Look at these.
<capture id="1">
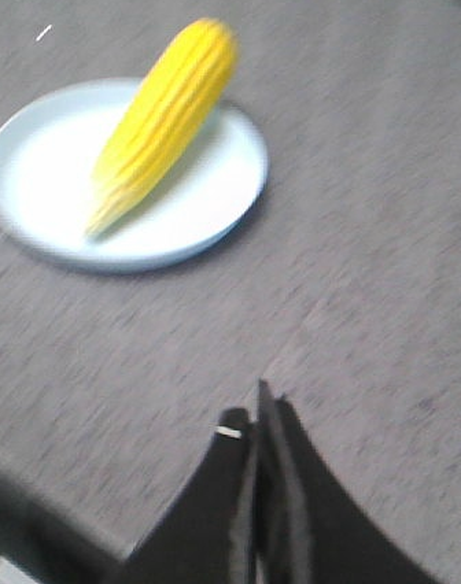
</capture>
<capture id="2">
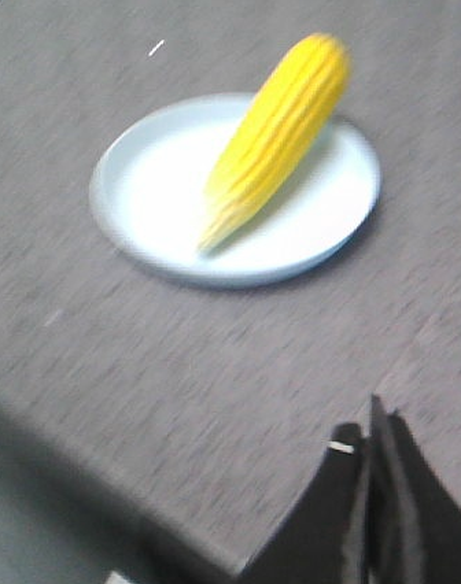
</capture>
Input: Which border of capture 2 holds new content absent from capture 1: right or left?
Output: Left.
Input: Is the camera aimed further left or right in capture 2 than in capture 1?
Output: Left.
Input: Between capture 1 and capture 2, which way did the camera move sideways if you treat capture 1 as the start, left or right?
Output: Left.
